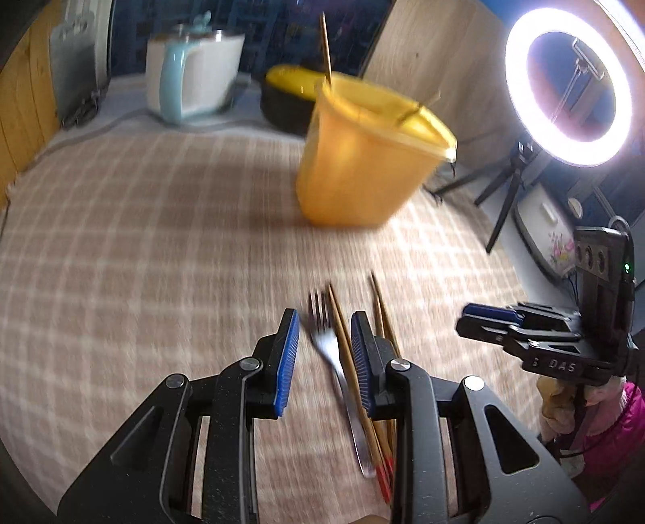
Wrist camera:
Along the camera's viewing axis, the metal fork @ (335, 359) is 20 cm out.
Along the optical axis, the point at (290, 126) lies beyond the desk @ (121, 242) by 17 cm.
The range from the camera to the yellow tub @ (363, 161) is 20 cm.
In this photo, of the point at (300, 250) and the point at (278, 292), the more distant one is the point at (300, 250).
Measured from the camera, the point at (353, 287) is 25 cm away.
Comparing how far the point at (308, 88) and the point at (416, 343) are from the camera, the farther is the point at (308, 88).
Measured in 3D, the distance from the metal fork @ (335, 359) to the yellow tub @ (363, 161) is 17 cm.
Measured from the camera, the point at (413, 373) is 7 cm away.
